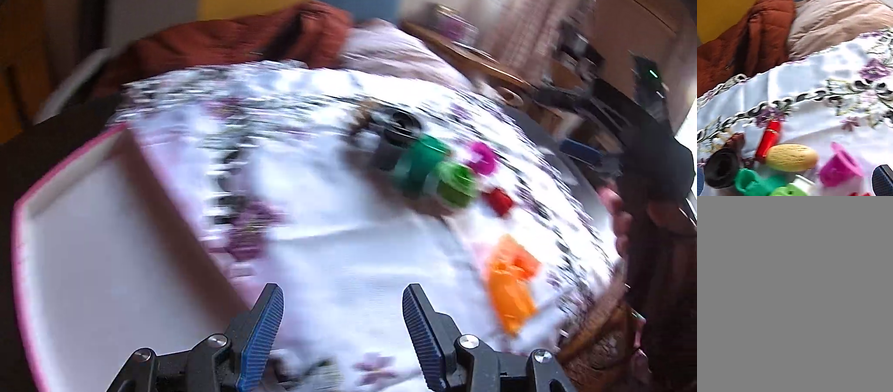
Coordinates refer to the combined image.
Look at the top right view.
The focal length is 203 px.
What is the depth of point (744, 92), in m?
0.448
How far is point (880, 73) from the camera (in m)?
0.332
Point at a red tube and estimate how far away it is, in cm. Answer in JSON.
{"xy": [769, 138], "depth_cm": 30.3}
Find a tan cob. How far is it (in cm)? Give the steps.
Position in the image: (792, 157)
Edge pixels: (791, 143), (791, 172)
Span in the image = 172 - 143 = 29 px
True span ≈ 3.9 cm
Depth = focal length · true span / span in the image = 203 · 3.9 / 29 = 27.3 cm
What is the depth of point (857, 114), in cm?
29.6
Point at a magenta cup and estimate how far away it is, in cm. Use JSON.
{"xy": [838, 168], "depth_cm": 21.5}
